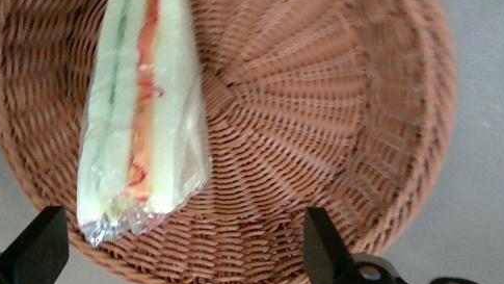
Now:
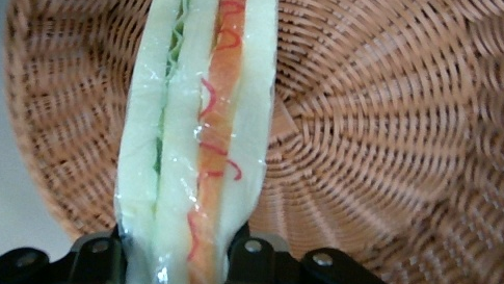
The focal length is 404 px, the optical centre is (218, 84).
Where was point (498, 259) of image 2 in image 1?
[402, 154]
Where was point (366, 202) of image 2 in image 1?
[304, 146]
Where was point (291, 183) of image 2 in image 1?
[241, 144]
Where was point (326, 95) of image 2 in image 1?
[248, 62]
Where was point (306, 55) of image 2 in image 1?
[224, 34]
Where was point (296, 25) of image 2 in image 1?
[212, 12]
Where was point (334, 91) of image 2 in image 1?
[252, 57]
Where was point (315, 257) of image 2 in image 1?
on the gripper
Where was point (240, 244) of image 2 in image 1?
on the gripper
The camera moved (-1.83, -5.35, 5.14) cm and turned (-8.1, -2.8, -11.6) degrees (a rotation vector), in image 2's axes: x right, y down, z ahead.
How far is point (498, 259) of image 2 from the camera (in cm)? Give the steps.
Same point in image 1: (402, 154)
Lens distortion: small
With the camera's turn undone = (402, 154) rotated by (8.1, 2.8, 11.6) degrees = (410, 135)
Shift in y = 135 - 259 = -124 px
Pixels from centre = 135 - 84 = 51 px
Depth = (focal length × move down - pixels from centre × move ahead) / shift = (404 × (-5.35) - 51 × 5.14) / (-124) = (-2161.4 - 262.14) / (-124) = -2423.54 / (-124) = 19.5 cm
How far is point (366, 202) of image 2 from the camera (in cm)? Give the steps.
Same point in image 1: (304, 146)
Lens distortion: small
With the camera's turn undone = (304, 146) rotated by (8.1, 2.8, 11.6) degrees = (315, 107)
Shift in y = 107 - 202 = -95 px
Pixels from centre = 107 - 84 = 23 px
Depth = (focal length × move down - pixels from centre × move ahead) / shift = (404 × (-5.35) - 23 × 5.14) / (-95) = (-2161.4 - 118.22) / (-95) = -2279.62 / (-95) = 24.0 cm
